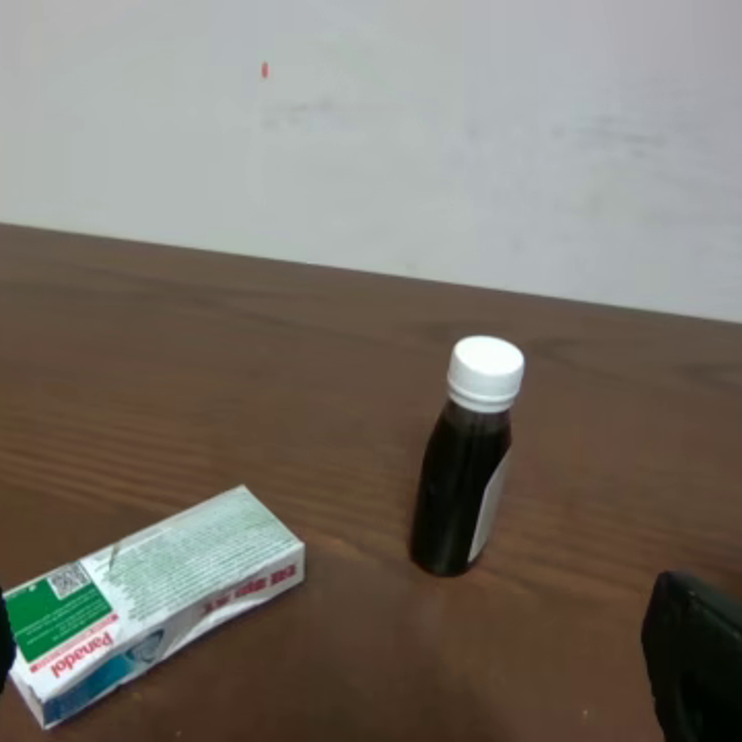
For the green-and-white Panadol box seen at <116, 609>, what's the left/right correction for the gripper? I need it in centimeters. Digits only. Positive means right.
-7.5
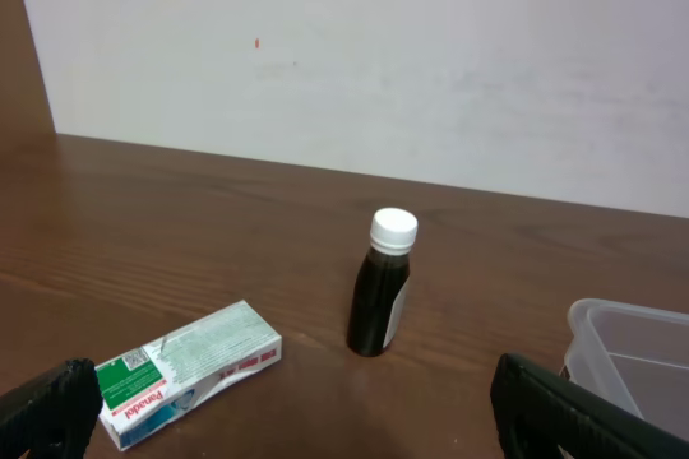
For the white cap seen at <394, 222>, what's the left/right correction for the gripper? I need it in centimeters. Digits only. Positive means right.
7.1
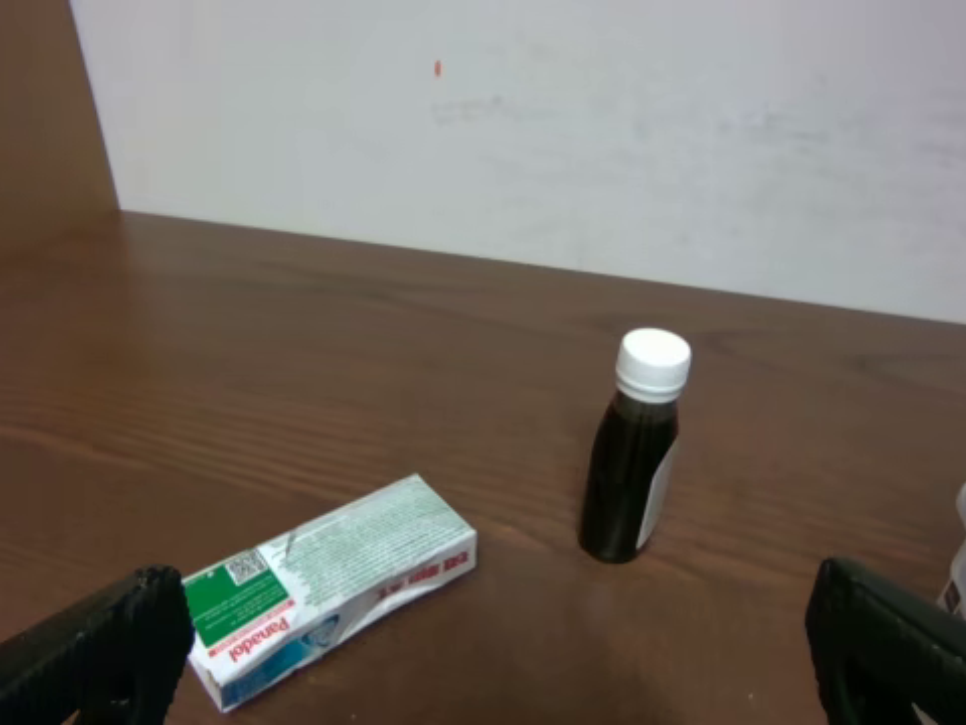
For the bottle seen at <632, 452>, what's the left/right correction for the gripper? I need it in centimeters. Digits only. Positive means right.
6.6
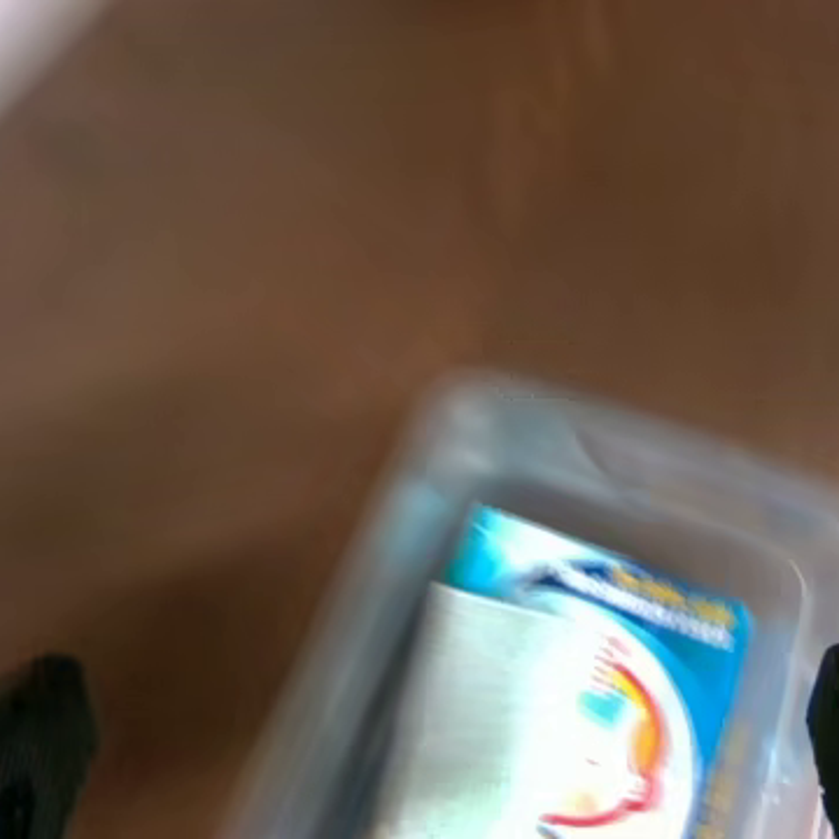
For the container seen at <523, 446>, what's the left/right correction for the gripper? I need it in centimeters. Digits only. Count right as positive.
4.1
